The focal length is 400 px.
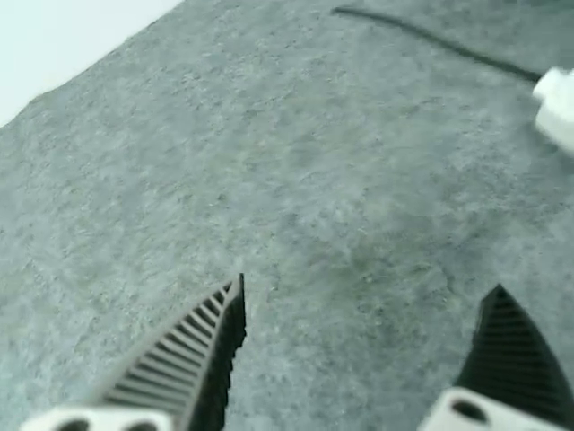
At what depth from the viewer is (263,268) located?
232 millimetres

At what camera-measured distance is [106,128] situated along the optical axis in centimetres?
33.5

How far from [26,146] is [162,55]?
14.6cm

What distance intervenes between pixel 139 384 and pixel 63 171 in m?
0.297

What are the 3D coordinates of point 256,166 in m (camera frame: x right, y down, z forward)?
(-0.019, -0.033, 0.266)

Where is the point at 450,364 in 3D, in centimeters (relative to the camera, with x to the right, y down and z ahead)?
(7.4, 6.6, 18.2)

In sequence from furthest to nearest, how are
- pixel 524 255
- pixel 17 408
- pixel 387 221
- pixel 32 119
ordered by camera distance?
pixel 32 119
pixel 17 408
pixel 387 221
pixel 524 255

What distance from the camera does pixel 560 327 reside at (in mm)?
174

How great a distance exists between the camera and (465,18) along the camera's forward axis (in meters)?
0.263

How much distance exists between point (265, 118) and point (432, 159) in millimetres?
116

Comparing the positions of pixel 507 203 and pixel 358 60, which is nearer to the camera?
pixel 507 203

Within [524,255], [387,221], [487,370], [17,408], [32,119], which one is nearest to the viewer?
[487,370]

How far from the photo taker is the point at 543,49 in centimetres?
23.4

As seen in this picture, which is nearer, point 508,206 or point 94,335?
point 508,206

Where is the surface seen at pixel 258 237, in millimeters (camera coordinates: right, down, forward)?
(-16, 12, 242)

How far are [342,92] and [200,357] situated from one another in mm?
221

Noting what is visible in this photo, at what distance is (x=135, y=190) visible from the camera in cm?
29.3

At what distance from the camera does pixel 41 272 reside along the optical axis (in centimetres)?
28.8

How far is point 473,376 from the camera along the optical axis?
0.267ft

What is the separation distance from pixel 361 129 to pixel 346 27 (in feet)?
0.308

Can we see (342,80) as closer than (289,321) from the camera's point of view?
No

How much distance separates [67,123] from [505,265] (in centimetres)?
35.1

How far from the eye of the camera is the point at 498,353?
0.285 ft
